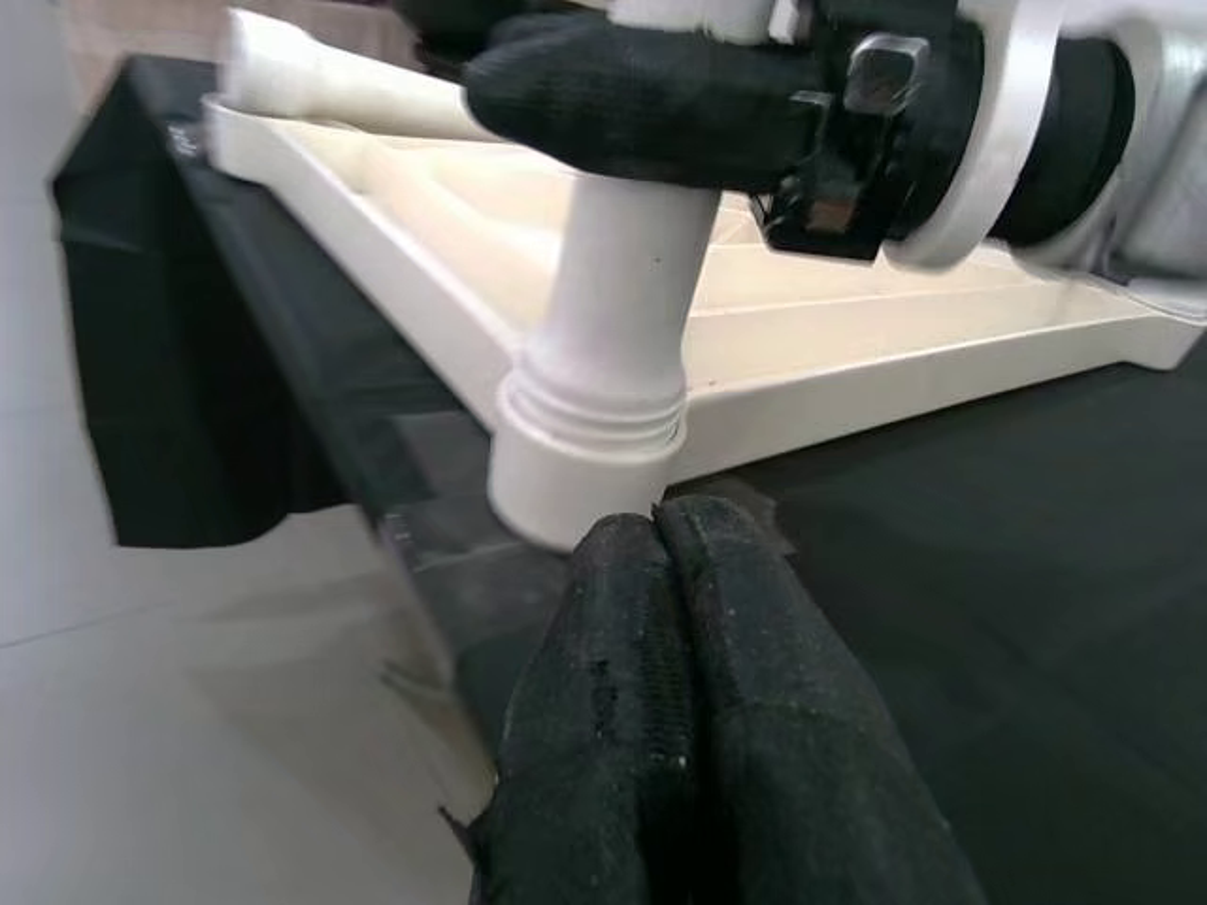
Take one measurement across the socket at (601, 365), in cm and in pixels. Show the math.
Physical span ≈ 4.5 cm
Endpoints: (515, 353), (685, 377)
Span in pixels = √((685 - 515)² + (377 - 353)²) = 172 px
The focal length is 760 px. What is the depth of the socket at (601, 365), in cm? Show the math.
Distance = focal length · physical span / span in pixels = 760 · 4.5 / 172 = 19.9 cm
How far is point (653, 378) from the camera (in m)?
0.189
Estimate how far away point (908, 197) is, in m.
0.137
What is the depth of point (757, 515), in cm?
22.5
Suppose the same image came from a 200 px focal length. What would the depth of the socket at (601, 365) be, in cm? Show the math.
Distance = focal length · physical span / span in pixels = 200 · 4.5 / 172 = 5.2 cm
